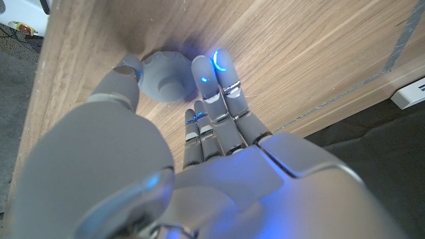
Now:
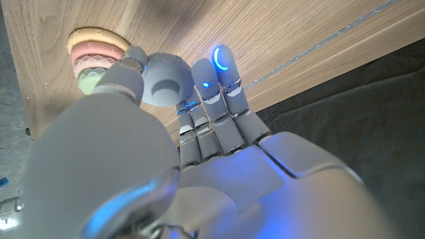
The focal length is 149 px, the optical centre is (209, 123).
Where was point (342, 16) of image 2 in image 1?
[296, 112]
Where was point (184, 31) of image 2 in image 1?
[174, 138]
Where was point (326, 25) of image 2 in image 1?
[286, 117]
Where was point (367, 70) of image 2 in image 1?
[327, 133]
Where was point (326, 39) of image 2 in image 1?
[288, 123]
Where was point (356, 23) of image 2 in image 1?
[308, 113]
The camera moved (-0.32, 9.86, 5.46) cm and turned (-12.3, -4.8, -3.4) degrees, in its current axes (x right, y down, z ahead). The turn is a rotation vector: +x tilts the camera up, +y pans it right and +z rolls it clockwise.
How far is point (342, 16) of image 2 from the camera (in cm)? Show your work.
In image 1: (296, 112)
Lens distortion: small, but non-square pixels can throw off triangulation
Estimated depth ≈ 27.7 cm
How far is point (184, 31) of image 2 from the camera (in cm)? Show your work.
In image 1: (174, 138)
Lens distortion: small, but non-square pixels can throw off triangulation
Estimated depth ≈ 24.4 cm
